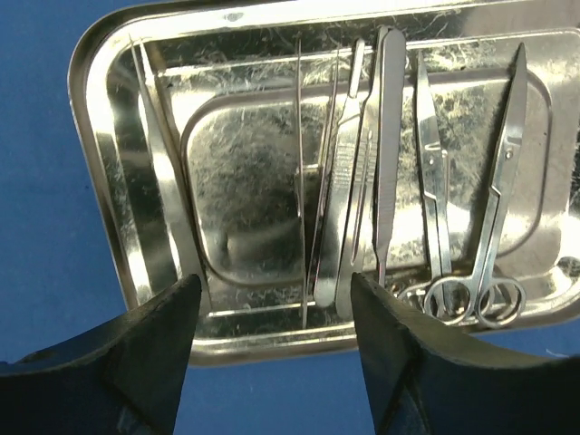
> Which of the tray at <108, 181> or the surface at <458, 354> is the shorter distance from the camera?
the surface at <458, 354>
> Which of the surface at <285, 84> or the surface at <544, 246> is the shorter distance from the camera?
the surface at <285, 84>
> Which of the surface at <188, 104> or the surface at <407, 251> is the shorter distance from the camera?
the surface at <188, 104>
